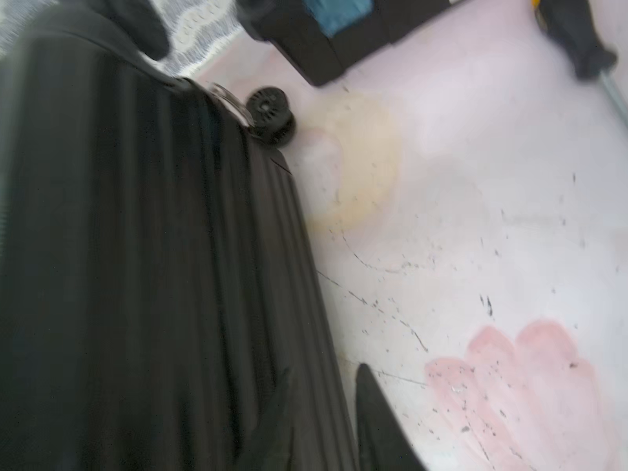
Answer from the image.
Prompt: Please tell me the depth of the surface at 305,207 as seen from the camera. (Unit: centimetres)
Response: 29.0

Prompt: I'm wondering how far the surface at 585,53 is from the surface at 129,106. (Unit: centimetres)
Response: 28.7

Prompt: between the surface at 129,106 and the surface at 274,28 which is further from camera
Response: surface at 274,28

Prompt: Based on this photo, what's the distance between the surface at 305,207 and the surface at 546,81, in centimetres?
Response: 22.6

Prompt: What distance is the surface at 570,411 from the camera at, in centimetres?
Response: 16.3

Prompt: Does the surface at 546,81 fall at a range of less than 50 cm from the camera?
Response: Yes

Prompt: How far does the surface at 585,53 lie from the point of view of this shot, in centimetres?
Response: 17.4

